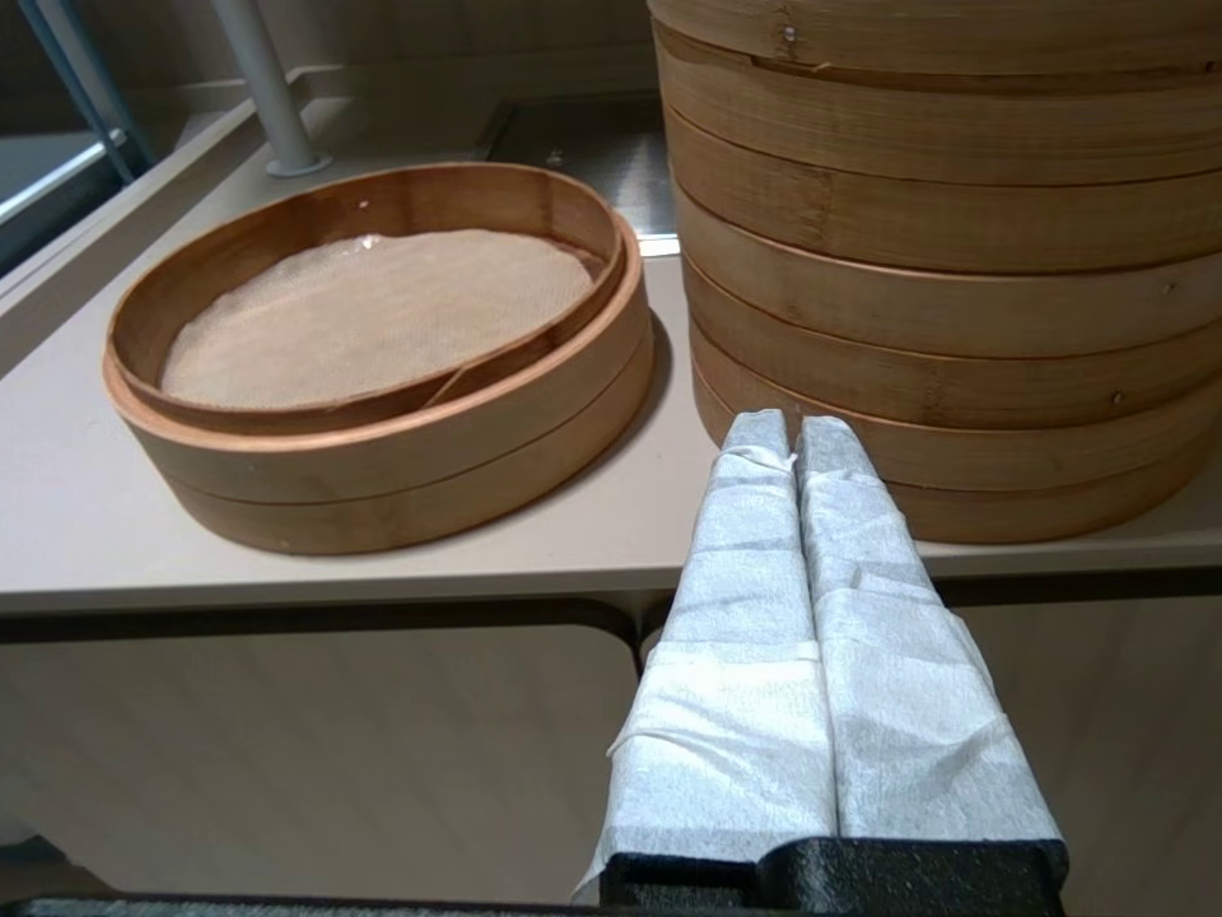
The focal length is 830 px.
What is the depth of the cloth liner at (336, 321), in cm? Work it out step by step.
True span ≈ 22.9 cm
Opposite edges: (162, 369), (577, 257)
Span in pixels = √((577 − 162)² + (369 − 257)²) = 430 px
Depth = focal length × true span / span in pixels = 830 × 22.9 / 430 = 44.2 cm
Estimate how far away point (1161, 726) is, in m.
0.433
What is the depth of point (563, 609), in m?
0.379
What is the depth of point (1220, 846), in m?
0.532
